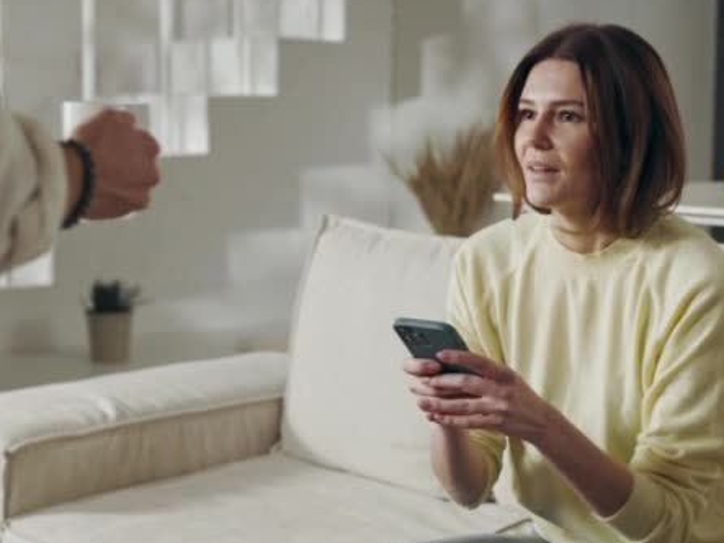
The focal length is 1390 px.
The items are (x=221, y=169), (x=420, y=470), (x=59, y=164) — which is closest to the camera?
(x=59, y=164)

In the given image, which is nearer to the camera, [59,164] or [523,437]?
[59,164]

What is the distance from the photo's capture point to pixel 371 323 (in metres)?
2.49

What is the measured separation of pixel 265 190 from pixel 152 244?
1.90ft

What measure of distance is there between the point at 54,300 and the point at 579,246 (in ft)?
10.6

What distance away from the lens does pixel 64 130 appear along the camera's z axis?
382 centimetres

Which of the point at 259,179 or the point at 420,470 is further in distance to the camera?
the point at 259,179

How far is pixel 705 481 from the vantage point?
163cm

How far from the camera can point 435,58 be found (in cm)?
580

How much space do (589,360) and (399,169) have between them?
417 cm

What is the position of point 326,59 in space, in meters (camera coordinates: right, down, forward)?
(-0.15, -0.85, 5.60)

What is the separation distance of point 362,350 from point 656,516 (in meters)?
0.98

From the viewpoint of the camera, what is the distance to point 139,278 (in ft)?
16.3

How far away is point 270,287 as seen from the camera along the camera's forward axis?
543 cm

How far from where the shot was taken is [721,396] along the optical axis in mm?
1618

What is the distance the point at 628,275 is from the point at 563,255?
0.10 meters

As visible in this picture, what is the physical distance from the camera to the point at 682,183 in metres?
1.70

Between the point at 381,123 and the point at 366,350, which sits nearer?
the point at 366,350

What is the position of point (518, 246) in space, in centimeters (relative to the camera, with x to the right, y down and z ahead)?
(21, -3, 185)

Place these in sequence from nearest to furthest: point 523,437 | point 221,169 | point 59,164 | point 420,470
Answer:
point 59,164 < point 523,437 < point 420,470 < point 221,169

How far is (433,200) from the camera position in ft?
17.8

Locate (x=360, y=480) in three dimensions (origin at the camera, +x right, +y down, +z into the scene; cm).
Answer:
(0, 37, 249)

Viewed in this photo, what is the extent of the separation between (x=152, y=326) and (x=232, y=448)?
2.43m
